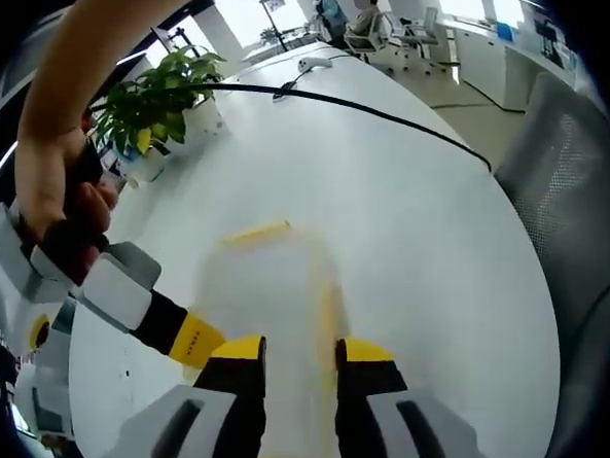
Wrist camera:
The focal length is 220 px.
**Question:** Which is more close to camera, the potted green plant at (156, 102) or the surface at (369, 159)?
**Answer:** surface at (369, 159)

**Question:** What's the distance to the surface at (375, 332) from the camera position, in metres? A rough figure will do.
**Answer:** 0.17

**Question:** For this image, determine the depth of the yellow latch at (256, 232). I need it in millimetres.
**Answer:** 278

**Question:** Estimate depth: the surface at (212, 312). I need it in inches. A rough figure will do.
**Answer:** 9

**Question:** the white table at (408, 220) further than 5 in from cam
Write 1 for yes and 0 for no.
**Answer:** 1

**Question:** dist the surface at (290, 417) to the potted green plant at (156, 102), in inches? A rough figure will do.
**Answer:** 24

